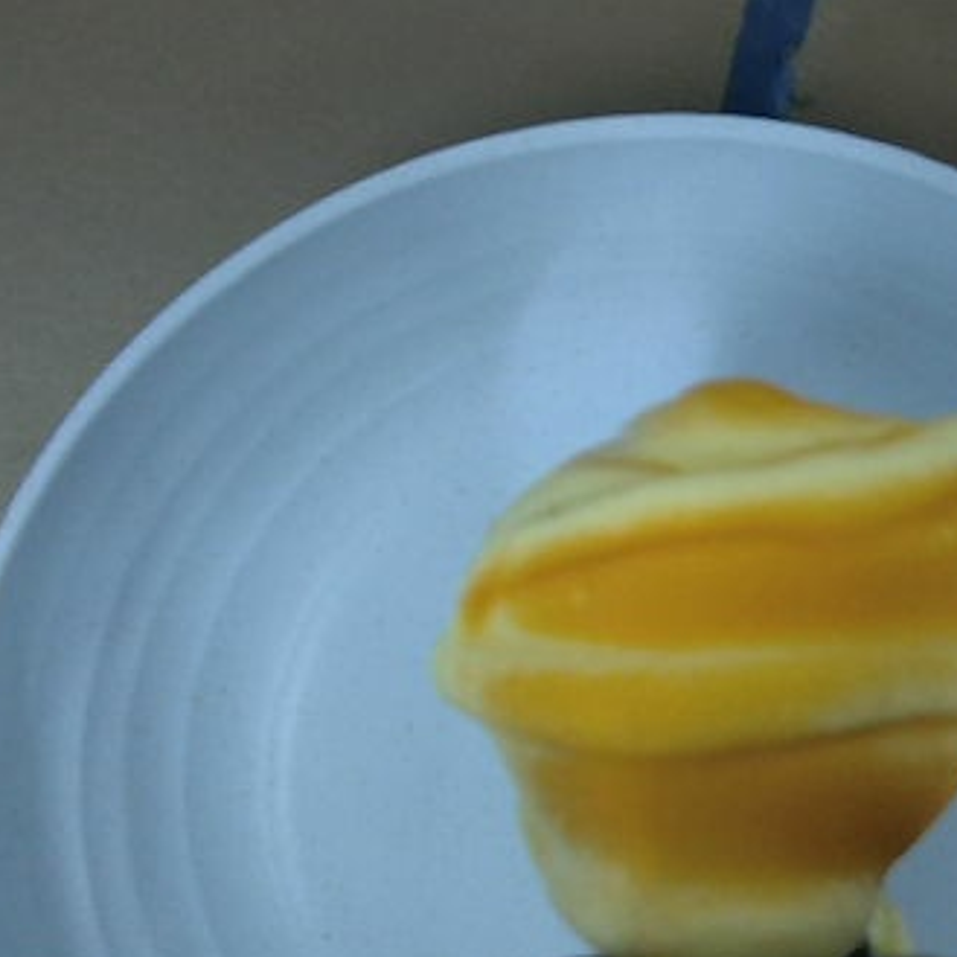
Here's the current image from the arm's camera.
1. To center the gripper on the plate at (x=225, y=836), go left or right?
left
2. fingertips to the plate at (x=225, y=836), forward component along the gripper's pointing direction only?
roughly 0.044 meters
